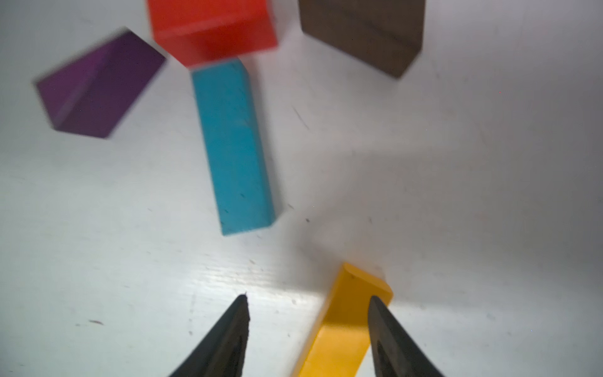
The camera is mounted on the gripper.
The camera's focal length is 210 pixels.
From where the camera stands, is the point at (x=379, y=311) or the point at (x=499, y=84) closer?
the point at (x=379, y=311)
Report the depth value at the orange bar at (x=342, y=326). (Unit: cm)
11.8 cm
Tell me the distance between the camera and the point at (x=329, y=365). (Unit: cm)
12.0 cm
